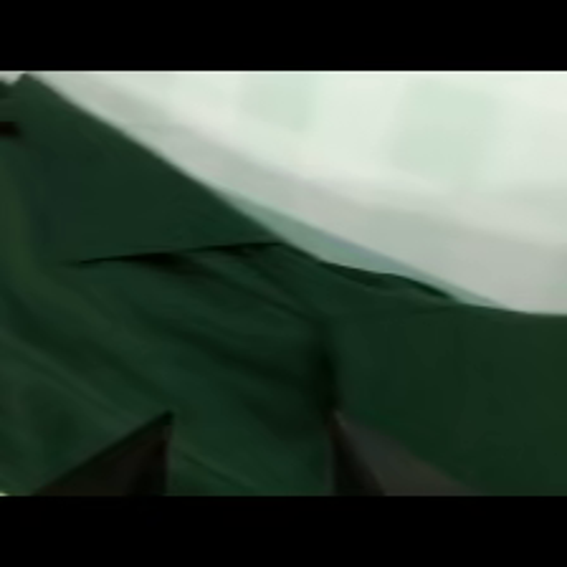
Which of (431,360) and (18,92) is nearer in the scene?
(431,360)

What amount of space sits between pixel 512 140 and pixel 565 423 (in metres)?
0.118

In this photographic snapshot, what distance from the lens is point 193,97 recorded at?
30.6 cm

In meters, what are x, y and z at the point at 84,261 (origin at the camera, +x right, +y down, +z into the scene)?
(-0.095, -0.032, 0.344)

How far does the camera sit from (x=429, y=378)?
0.265 meters

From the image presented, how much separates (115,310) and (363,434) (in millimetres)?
202

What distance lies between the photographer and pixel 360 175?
26.8cm

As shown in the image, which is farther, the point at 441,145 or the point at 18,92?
the point at 18,92

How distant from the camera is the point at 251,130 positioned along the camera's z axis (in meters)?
0.293

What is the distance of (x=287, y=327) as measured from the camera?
0.970 feet

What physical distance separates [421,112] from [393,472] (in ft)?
0.550

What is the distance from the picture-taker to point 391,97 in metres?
0.254

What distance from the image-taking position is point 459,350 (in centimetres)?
26.1

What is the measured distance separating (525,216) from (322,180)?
0.300ft

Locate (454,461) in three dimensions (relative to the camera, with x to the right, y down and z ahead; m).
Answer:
(0.094, 0.066, 0.261)

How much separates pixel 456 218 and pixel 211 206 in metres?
0.128

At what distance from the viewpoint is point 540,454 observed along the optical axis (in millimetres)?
247

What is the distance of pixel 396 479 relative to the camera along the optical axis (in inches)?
5.49

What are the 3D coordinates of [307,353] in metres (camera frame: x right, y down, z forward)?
(0.031, 0.019, 0.291)

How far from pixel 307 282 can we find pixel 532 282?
0.332 ft
